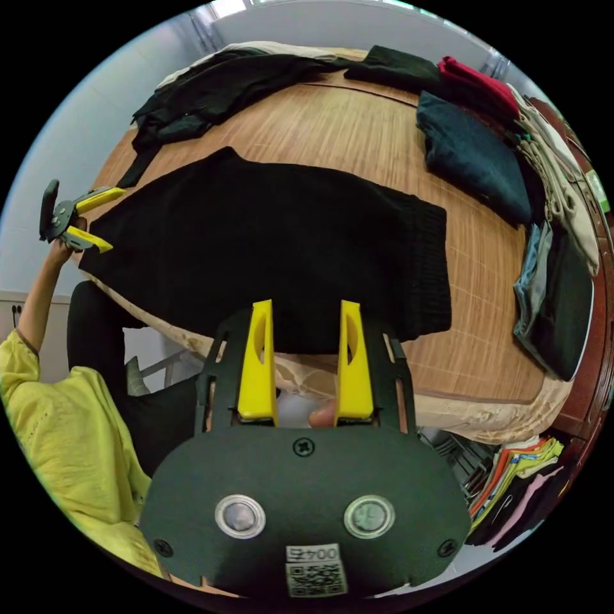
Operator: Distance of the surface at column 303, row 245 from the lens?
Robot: 26.9 centimeters
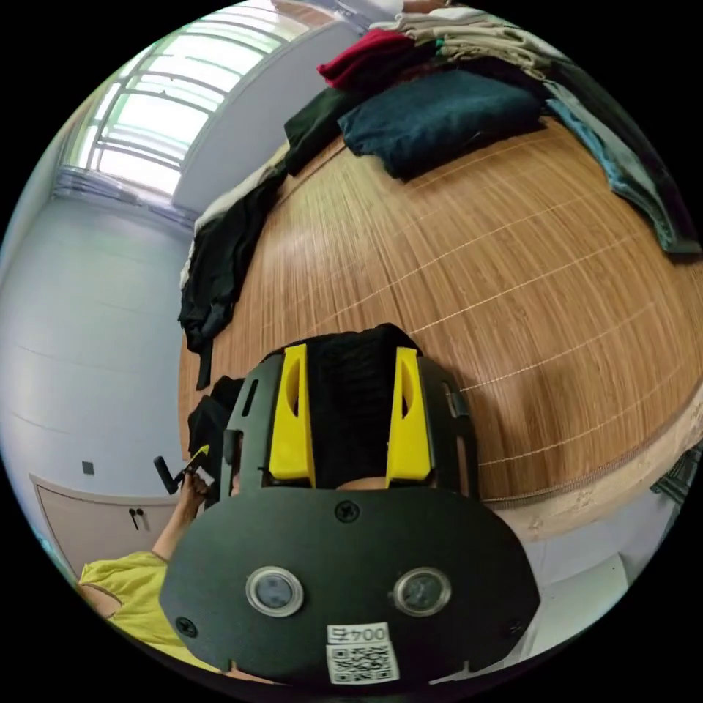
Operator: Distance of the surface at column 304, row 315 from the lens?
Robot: 39.3 centimeters
